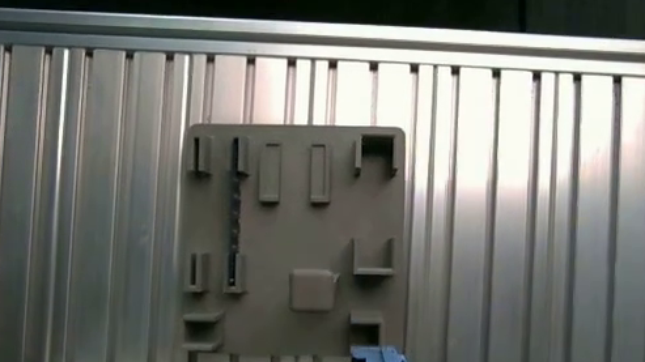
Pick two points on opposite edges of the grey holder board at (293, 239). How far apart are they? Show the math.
Actual size ≈ 21.3 cm
Opposite edges: (293, 127), (293, 354)
Size in pixels = 354 - 127 = 227 px
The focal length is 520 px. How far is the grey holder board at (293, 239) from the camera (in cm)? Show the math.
Distance from the camera = focal length × actual size / size in pixels = 520 × 21.3 / 227 = 48.8 cm
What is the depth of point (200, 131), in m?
0.486
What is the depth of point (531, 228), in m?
0.496
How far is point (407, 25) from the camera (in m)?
1.276
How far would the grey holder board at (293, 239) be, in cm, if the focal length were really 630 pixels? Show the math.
Distance from the camera = focal length × actual size / size in pixels = 630 × 21.3 / 227 = 59.1 cm
